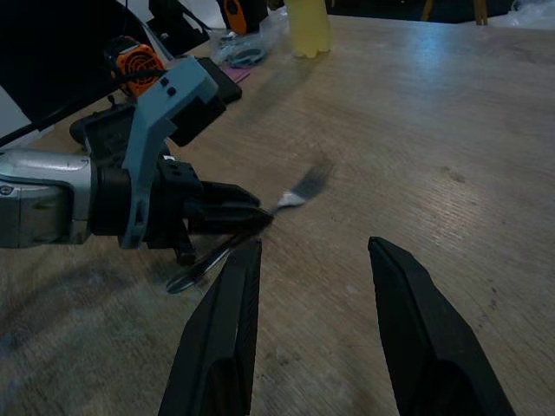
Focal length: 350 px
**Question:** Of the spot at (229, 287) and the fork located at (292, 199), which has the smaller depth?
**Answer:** The spot at (229, 287)

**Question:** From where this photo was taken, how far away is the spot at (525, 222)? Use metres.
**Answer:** 0.216 m

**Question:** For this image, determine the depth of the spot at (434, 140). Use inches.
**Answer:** 11.4 in

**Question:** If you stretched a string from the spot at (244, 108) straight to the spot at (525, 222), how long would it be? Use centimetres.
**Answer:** 31.3 cm

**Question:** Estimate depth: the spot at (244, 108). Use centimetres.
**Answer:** 42.6 cm

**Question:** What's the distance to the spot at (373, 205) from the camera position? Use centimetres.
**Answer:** 25.9 cm

